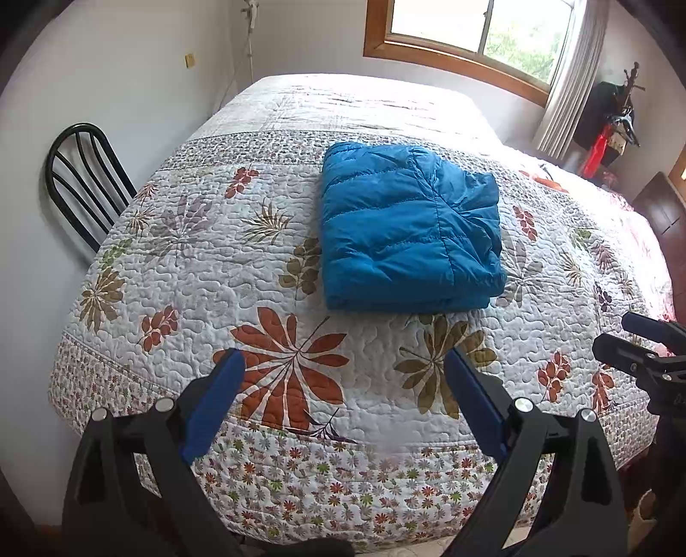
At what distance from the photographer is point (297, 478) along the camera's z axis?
223 mm

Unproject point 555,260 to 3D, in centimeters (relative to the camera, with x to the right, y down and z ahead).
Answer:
(42.4, -4.2, 40.1)

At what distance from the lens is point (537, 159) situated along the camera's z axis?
1.245 metres

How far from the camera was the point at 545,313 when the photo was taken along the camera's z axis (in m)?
0.339

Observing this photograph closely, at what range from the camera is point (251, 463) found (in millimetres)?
229

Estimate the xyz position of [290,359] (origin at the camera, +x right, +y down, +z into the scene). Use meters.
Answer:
(-0.065, 0.094, 0.302)

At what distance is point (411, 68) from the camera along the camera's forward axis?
1317 millimetres

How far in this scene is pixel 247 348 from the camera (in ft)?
1.001

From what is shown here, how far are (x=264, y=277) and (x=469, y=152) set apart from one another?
60.1 cm

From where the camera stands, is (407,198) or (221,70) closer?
(407,198)

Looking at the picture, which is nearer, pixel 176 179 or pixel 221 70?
pixel 176 179

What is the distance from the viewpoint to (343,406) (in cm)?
27.3

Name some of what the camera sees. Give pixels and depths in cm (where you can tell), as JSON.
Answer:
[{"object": "black chair", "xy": [82, 180]}, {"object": "quilted bedspread", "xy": [206, 274], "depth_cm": 36.0}, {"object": "folded blue jacket", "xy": [407, 232], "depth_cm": 30.4}]

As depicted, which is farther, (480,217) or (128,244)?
(128,244)

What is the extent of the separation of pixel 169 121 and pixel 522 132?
2.454 metres

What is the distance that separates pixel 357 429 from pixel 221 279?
0.900 ft

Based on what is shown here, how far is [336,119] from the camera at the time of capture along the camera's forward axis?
63.4 centimetres

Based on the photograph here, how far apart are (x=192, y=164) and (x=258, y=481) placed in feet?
2.165
